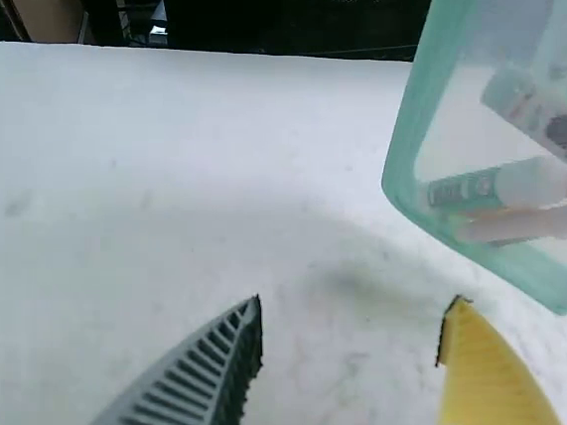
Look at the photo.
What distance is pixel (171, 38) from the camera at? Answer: 643 millimetres
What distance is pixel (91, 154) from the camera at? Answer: 338 millimetres
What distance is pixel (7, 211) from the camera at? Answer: 296 millimetres
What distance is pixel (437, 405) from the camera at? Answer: 236 millimetres
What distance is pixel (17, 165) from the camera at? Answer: 324 millimetres
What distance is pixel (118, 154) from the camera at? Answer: 341 millimetres
